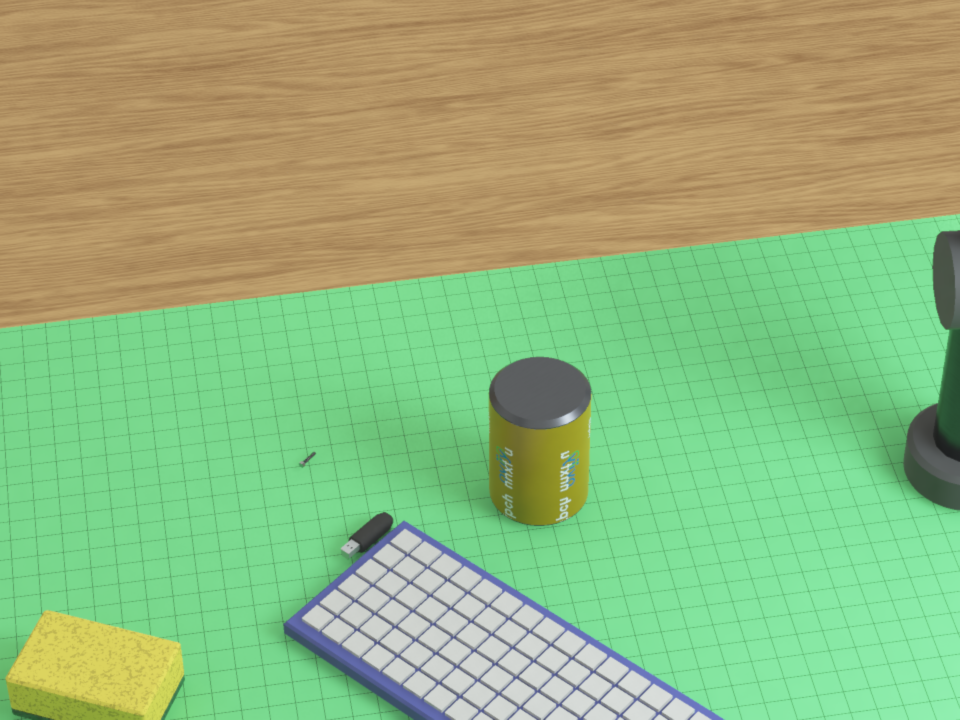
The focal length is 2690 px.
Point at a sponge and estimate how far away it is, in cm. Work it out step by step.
Position in the image: (93, 672)
Opposite edges: (17, 659), (174, 698)
Span in the image = √((174 − 17)² + (698 − 659)²) = 162 px
Physical span ≈ 11.1 cm
Depth = focal length × physical span ÷ span in the image = 2690 × 11.1 ÷ 162 = 184.3 cm
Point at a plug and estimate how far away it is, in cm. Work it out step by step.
Position in the image: (367, 534)
Opposite edges: (343, 555), (390, 516)
Span in the image = √((390 − 343)² + (555 − 516)²) = 61 px
Physical span ≈ 4.7 cm
Depth = focal length × physical span ÷ span in the image = 2690 × 4.7 ÷ 61 = 207.3 cm
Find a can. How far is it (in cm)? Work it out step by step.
Position in the image: (539, 440)
Opposite edges: (540, 357), (540, 525)
Span in the image = 525 − 357 = 168 px
Physical span ≈ 12.6 cm
Depth = focal length × physical span ÷ span in the image = 2690 × 12.6 ÷ 168 = 201.8 cm
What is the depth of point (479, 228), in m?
3.667
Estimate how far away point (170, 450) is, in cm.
204.7
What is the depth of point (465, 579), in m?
1.928
